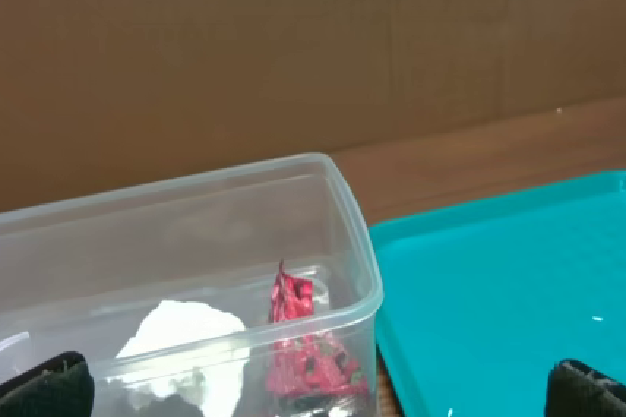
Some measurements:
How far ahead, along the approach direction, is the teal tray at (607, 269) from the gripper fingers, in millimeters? 224
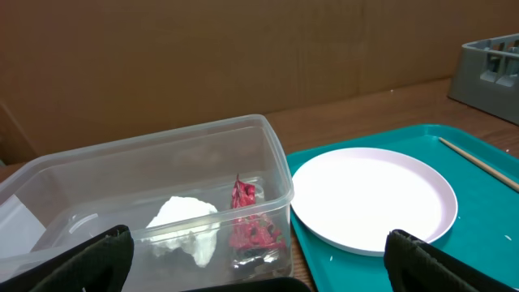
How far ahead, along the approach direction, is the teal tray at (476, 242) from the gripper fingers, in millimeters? 120
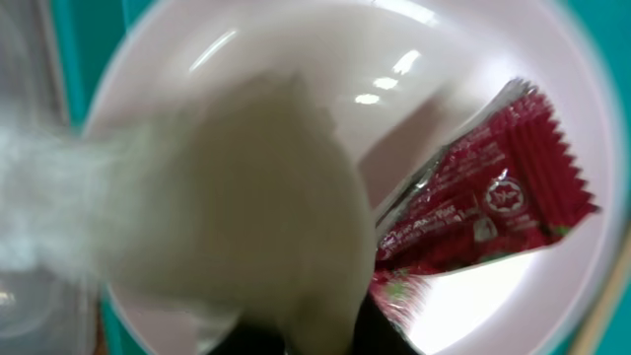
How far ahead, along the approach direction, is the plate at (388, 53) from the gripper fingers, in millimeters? 54
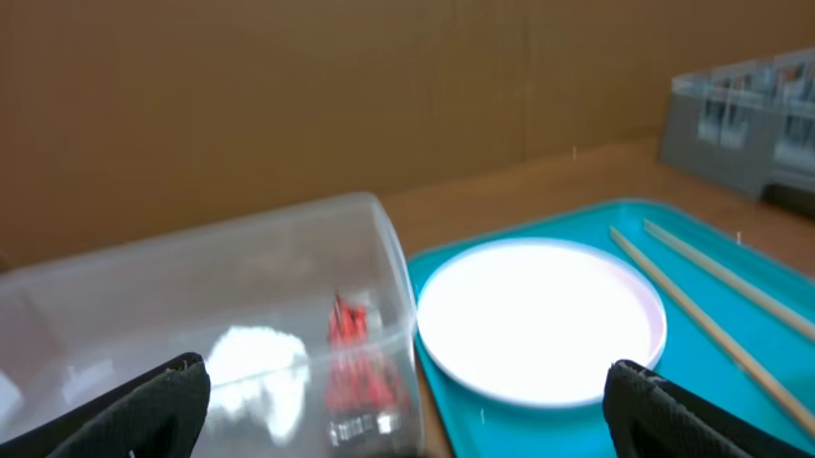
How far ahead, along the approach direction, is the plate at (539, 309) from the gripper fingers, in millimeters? 213
